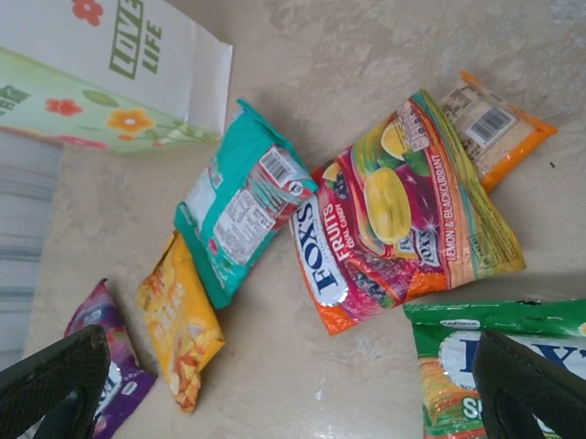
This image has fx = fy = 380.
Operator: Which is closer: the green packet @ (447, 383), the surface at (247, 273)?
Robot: The green packet @ (447, 383).
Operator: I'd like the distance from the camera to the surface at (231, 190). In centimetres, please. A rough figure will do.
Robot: 34 cm.
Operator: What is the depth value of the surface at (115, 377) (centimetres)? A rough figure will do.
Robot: 42 cm.
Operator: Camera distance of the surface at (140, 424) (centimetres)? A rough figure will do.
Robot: 43 cm.
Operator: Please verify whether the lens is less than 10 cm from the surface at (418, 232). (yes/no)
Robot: No.
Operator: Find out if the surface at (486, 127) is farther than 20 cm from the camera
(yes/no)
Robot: Yes.
